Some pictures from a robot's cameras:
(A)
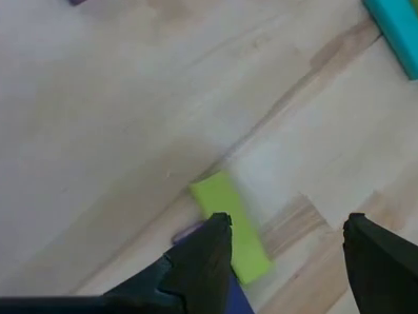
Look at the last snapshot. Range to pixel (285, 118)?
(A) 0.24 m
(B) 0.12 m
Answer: (A)
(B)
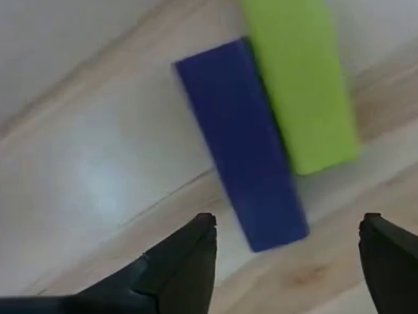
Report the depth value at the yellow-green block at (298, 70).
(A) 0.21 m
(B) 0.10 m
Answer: (B)
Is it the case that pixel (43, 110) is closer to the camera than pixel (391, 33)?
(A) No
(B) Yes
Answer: (A)
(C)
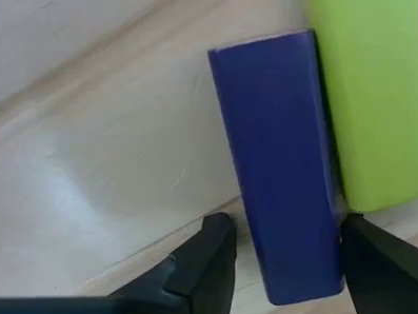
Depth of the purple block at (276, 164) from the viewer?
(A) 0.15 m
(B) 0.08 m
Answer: (B)
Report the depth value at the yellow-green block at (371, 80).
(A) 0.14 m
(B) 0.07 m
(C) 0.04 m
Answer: (B)
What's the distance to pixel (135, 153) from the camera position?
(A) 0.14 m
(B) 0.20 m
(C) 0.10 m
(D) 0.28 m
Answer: (C)
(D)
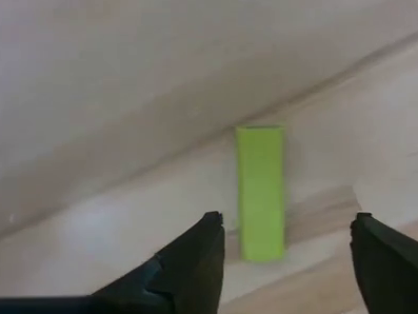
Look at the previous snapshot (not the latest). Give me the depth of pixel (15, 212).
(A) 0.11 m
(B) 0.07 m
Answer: (A)
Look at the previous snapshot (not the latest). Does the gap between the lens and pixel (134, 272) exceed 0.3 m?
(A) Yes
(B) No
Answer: (B)
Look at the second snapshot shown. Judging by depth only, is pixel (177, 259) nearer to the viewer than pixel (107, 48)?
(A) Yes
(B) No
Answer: (A)
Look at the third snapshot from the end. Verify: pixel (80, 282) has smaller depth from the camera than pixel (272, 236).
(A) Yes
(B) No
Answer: (B)
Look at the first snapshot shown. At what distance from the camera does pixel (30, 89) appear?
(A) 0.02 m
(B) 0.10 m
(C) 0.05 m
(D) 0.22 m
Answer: (D)
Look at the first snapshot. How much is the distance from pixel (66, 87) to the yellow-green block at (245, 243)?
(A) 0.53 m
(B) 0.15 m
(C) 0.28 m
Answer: (B)
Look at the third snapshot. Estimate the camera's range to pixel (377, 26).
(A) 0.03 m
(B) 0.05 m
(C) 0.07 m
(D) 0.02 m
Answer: (C)
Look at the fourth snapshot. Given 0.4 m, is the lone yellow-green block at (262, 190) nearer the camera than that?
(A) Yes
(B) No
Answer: (A)
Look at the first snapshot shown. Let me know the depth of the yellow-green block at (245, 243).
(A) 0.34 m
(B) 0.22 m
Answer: (B)
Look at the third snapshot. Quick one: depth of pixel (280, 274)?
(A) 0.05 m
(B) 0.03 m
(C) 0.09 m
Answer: (C)
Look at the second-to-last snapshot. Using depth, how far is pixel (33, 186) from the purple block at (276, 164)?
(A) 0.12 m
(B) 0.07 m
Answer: (B)
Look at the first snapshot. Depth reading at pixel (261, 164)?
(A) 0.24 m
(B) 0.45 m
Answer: (A)
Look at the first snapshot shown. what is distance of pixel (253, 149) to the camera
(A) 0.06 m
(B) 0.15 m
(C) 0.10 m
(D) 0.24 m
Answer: (D)
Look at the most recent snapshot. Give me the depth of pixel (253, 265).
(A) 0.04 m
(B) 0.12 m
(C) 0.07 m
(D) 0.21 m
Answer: (D)
